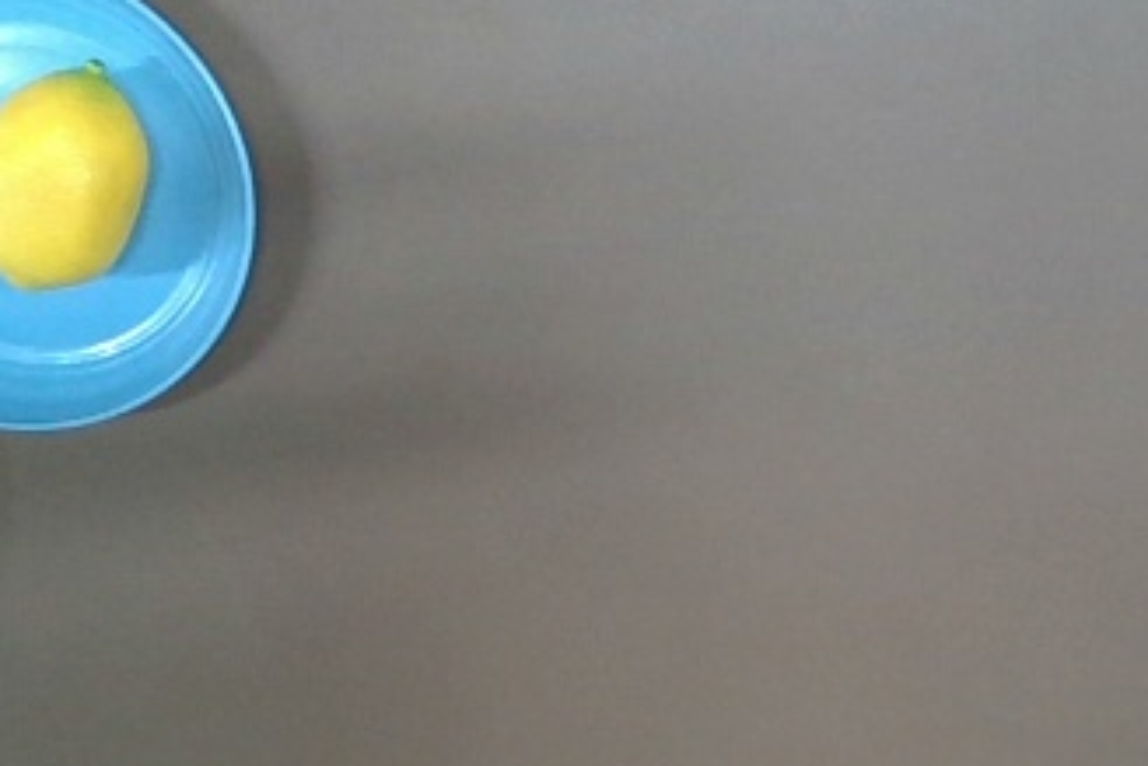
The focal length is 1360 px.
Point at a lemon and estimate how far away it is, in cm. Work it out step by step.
Location: (64, 159)
Endpoints: (23, 87), (86, 277)
Span in pixels = √((86 − 23)² + (277 − 87)²) = 200 px
Real span ≈ 7.3 cm
Depth = focal length × real span / span in pixels = 1360 × 7.3 / 200 = 49.6 cm
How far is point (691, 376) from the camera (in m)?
0.602
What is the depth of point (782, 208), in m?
0.586
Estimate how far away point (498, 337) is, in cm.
59.4
